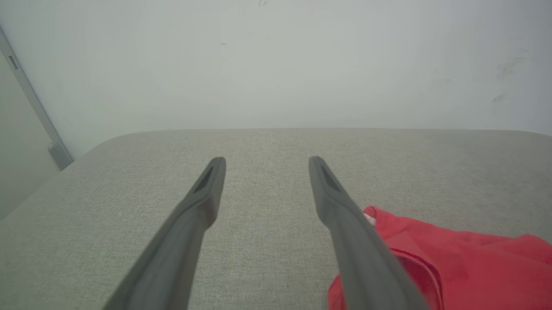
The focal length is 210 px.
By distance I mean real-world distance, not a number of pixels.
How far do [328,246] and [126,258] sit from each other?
0.700 ft

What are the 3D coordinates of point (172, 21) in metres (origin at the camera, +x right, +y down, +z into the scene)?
(-0.259, -0.321, 0.532)

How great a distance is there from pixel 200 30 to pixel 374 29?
45.1 cm

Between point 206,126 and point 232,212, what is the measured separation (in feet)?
1.58

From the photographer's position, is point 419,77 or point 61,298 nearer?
point 61,298

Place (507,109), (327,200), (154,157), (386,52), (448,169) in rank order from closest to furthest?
(327,200)
(448,169)
(154,157)
(386,52)
(507,109)

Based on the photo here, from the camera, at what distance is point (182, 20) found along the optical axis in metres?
0.53

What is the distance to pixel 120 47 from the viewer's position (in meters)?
0.57

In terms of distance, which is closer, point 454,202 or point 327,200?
point 327,200

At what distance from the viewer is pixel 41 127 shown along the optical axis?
67.1 cm

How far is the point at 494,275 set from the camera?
0.17 metres

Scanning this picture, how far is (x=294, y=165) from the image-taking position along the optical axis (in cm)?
34.5

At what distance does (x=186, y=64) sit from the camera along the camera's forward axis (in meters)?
0.59

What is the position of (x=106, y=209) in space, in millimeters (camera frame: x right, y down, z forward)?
(-222, 84, 273)

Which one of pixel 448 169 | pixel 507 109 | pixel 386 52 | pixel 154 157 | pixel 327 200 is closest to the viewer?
pixel 327 200

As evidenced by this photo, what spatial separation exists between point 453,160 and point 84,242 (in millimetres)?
545

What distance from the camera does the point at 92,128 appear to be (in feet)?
2.32

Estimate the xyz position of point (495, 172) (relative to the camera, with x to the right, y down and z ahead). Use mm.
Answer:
(355, 41, 320)

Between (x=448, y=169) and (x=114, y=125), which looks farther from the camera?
(x=114, y=125)

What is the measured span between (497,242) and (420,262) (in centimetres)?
14.7

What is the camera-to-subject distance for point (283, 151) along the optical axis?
383mm

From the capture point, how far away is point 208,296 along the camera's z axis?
0.19m

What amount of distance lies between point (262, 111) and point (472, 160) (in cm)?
50.9
